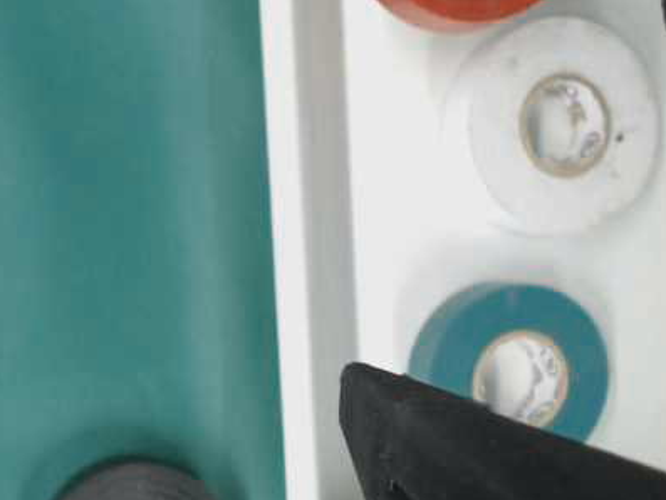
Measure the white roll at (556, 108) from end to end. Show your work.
Physical span ≈ 7.2 cm
Endpoints: (519, 29), (606, 215)
Apparent span = √((606 - 519)² + (215 - 29)²) = 205 px
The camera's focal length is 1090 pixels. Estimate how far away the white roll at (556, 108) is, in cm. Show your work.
Depth = focal length · physical span / apparent span = 1090 · 7.2 / 205 = 38.3 cm
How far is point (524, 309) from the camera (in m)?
0.385
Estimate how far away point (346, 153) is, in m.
0.384
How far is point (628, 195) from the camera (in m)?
0.389
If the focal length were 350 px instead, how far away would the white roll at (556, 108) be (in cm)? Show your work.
Depth = focal length · physical span / apparent span = 350 · 7.2 / 205 = 12.3 cm
